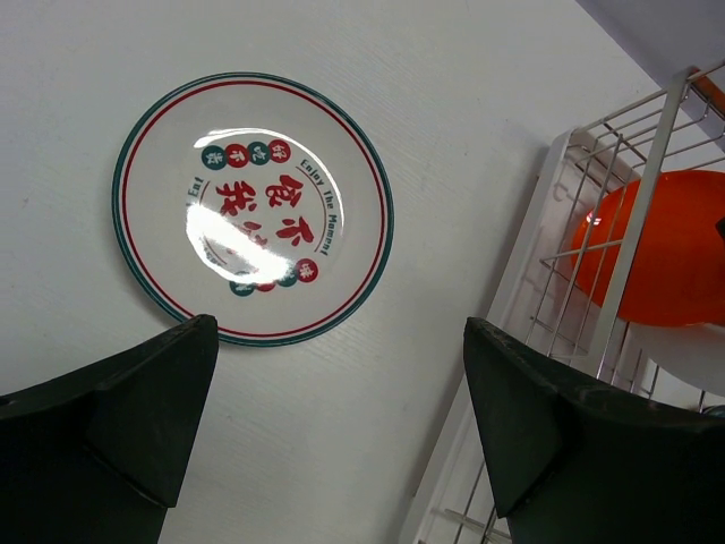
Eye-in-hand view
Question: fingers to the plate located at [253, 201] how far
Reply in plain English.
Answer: My estimate: 0.209 meters.

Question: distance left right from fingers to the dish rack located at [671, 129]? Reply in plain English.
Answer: I'd say 0.231 meters to the right.

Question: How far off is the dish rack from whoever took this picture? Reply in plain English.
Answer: 0.315 meters.

